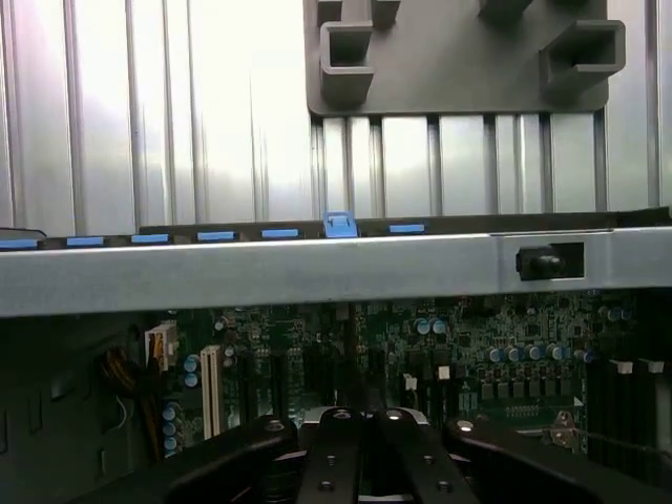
Where along the depth axis is the spot at (72, 88), counting from the camera?
Answer:
About 26.6 cm
Where along the depth axis is the spot at (38, 123), counting from the camera?
Answer:
About 26.5 cm
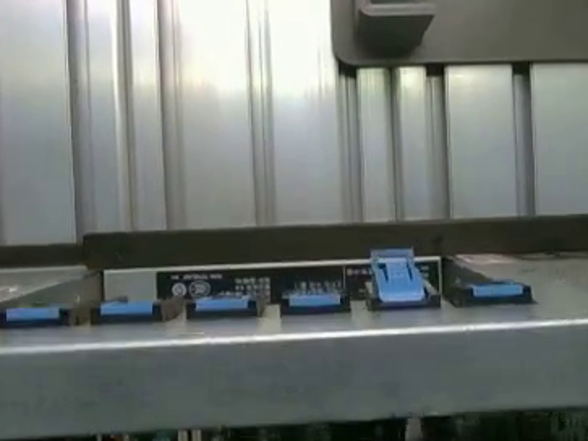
Where along the depth axis is the spot at (400, 68), counting from the camera?
Answer:
About 28.4 cm
Where along the depth axis is the spot at (2, 120), counting from the camera?
Answer:
About 29.0 cm
